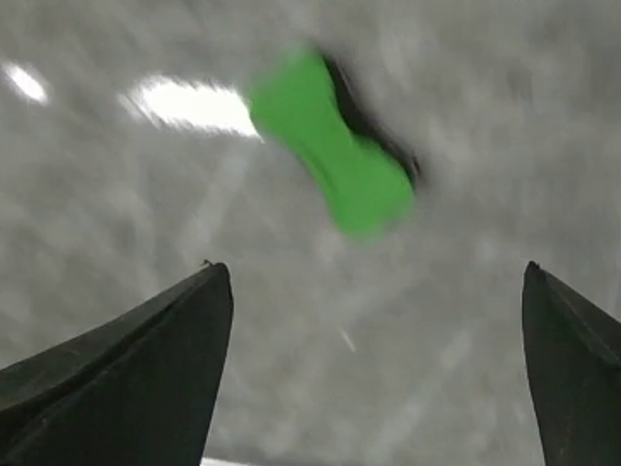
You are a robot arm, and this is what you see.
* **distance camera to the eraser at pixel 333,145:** 26 centimeters.
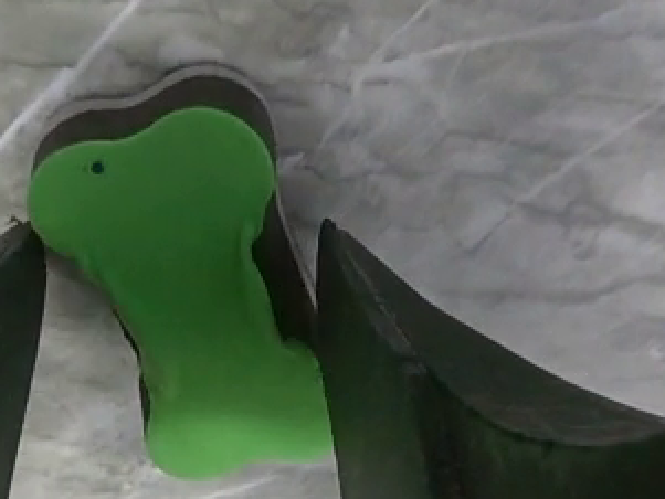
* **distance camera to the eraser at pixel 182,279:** 13 centimeters.
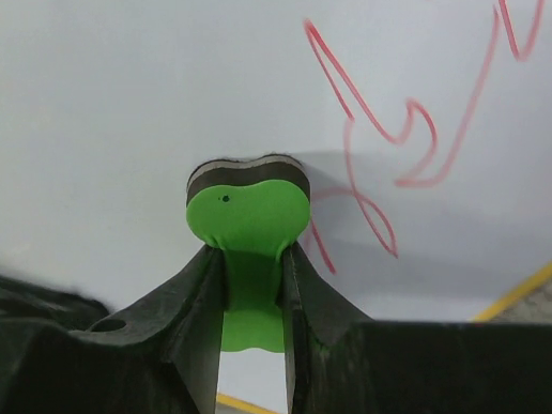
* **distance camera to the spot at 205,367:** 10 centimeters.
